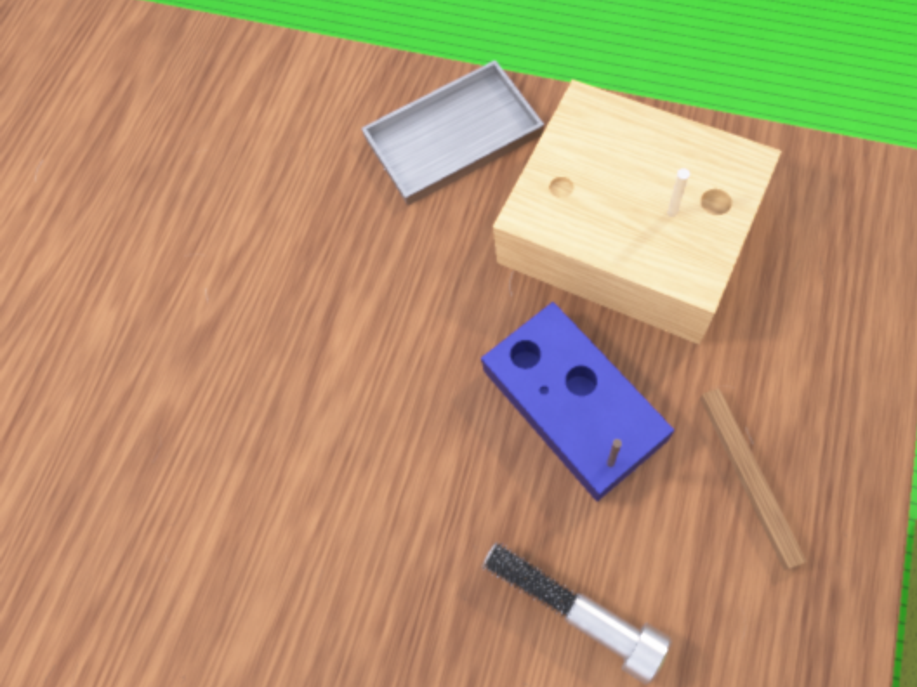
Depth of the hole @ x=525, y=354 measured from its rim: 2 centimetres
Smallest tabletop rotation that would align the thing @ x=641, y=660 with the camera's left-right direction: 32°
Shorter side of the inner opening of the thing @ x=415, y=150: 6 centimetres
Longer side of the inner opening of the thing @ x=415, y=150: 9 centimetres
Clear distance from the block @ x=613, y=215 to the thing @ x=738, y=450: 3 centimetres
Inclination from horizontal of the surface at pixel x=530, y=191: 0°
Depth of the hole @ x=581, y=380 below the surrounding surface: 2 centimetres
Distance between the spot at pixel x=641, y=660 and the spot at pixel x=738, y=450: 12 centimetres
